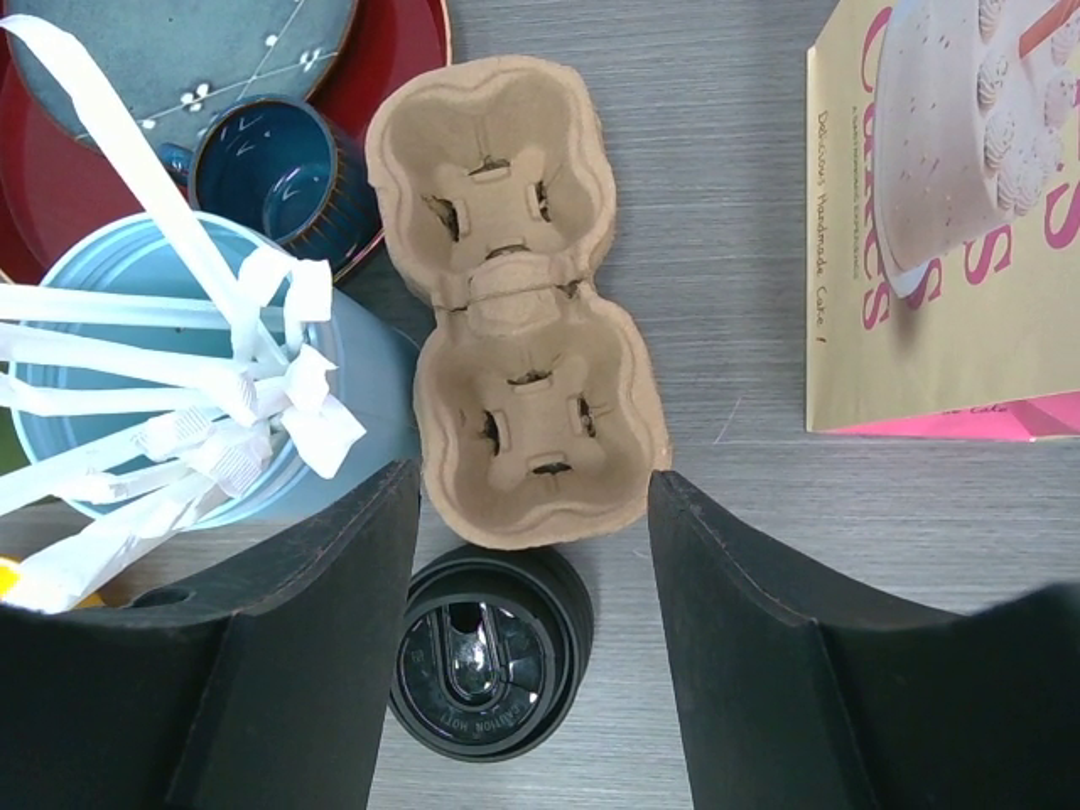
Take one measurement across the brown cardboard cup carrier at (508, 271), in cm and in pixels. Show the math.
Actual span ~ 21.1 cm
Edges: (467, 63), (563, 541)
Span in the image = sqrt((563 - 467)**2 + (541 - 63)**2) = 488 px
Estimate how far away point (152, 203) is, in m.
0.201
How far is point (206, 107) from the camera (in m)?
0.375
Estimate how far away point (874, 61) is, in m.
0.281
